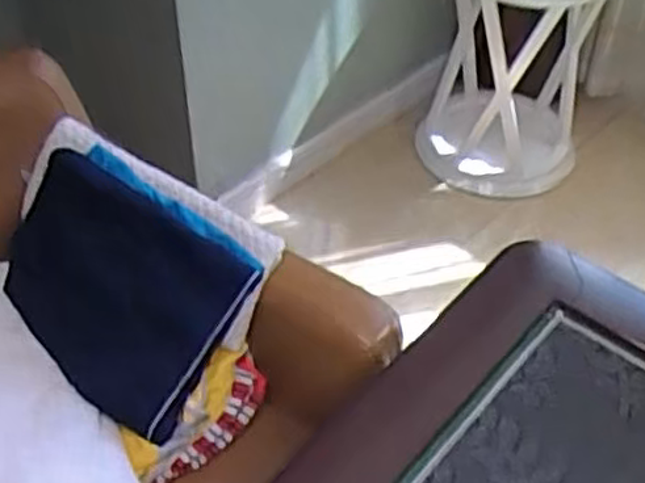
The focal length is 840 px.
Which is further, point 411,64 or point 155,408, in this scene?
point 411,64

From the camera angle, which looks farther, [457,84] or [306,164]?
[457,84]

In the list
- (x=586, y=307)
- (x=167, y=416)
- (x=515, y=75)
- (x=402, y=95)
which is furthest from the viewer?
(x=402, y=95)

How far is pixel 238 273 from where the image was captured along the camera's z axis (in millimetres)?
933

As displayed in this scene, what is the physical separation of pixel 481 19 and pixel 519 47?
8.41 inches

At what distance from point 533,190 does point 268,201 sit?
0.656 m

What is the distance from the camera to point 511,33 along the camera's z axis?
1868 mm

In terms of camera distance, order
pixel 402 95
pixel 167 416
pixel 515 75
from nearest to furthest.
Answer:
pixel 167 416, pixel 515 75, pixel 402 95

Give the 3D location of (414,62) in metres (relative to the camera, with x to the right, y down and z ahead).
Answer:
(0.227, -0.443, 2.082)

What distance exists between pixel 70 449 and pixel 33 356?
5.36 inches

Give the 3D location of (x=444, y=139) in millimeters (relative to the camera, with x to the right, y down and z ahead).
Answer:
(310, -258, 2138)

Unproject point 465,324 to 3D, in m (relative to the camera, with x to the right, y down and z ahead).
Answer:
(0.146, 0.085, 0.861)

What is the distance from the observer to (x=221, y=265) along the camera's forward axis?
93.7cm

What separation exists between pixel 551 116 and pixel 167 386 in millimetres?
1613

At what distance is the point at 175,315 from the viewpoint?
921mm

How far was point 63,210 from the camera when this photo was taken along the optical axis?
3.190ft

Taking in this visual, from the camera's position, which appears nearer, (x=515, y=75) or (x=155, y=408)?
(x=155, y=408)

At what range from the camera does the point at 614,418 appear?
0.752 meters

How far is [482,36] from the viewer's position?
6.952 ft

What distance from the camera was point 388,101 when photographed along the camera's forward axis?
2.093m

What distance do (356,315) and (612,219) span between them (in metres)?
1.272

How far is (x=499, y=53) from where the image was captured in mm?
2064

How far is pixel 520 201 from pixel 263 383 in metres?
1.166
